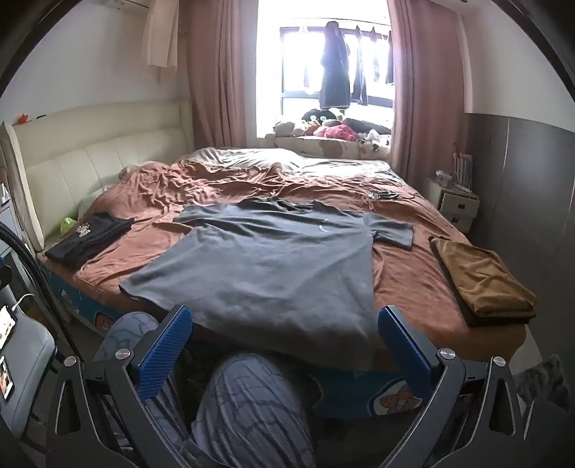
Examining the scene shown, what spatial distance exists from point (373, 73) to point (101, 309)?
2.407 m

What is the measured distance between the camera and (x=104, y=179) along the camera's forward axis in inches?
38.41

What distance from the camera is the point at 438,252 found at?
0.473 meters

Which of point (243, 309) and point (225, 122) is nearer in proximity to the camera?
point (243, 309)

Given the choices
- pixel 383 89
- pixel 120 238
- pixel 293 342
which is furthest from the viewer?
pixel 383 89

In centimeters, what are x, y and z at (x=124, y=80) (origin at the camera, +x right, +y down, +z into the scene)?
(-109.2, -109.8, 94.2)

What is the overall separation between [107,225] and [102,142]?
2.536ft

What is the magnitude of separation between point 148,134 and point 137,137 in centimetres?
11.6

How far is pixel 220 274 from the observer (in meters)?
0.438

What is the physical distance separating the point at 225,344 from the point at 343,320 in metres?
0.188

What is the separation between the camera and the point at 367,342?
0.287 meters

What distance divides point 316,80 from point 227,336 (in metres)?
2.219

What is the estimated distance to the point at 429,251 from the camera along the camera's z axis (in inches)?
19.05

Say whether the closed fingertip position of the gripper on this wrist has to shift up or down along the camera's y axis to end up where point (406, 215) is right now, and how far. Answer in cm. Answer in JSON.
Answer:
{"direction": "up", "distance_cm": 12.9}

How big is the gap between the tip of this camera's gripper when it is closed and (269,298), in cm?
25.1

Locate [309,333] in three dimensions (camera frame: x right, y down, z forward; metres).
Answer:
(0.034, 0.128, 0.308)

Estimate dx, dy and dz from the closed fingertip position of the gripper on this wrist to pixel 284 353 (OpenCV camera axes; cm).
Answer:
(-0.3, 12.4, 17.9)

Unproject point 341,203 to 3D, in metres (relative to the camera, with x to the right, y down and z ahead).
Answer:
(0.199, -0.141, 0.803)

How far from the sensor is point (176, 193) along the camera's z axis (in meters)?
0.950

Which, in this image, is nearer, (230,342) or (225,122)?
(230,342)

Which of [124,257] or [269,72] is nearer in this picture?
[124,257]

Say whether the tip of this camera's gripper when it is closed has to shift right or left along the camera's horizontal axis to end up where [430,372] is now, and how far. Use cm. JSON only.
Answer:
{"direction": "right", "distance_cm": 5.4}

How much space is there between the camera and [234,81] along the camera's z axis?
154.0 cm

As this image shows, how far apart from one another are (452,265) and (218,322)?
49.4 centimetres

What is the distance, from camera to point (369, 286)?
38.4 centimetres

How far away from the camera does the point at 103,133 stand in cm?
93.7

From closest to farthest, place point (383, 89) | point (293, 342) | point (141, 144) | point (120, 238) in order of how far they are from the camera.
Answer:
point (293, 342) < point (120, 238) < point (141, 144) < point (383, 89)
